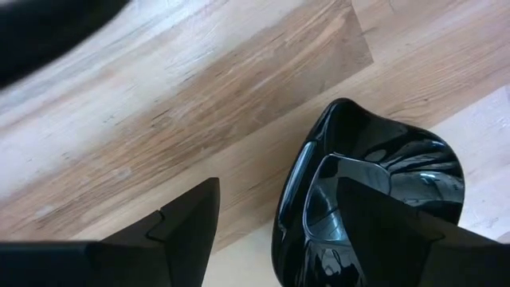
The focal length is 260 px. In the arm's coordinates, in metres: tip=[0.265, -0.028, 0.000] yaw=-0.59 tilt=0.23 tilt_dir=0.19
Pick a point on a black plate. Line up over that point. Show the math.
Black plate: at (363, 172)
Where the gripper would land: (280, 191)
Offset right in the picture ~ 0.032 m
Offset up in the picture ~ 0.010 m
Picture right, in the arm's axes = (cos(yaw), sin(yaw)) = (cos(-0.59), sin(-0.59)) = (0.831, -0.556)
Picture up, in the arm's axes = (-sin(yaw), cos(yaw)) = (0.556, 0.831)
Move = offset right * picture right + offset up * picture up = 0.032 * (0.831, -0.556) + 0.010 * (0.556, 0.831) = (0.032, -0.009) m
Target = tip + move = (0.265, -0.028) + (0.032, -0.009) = (0.297, -0.037) m
Length of the move = sqrt(0.032**2 + (-0.009)**2) = 0.033 m
Lined up before the move (within 0.02 m)? 0.033 >= 0.02, so no
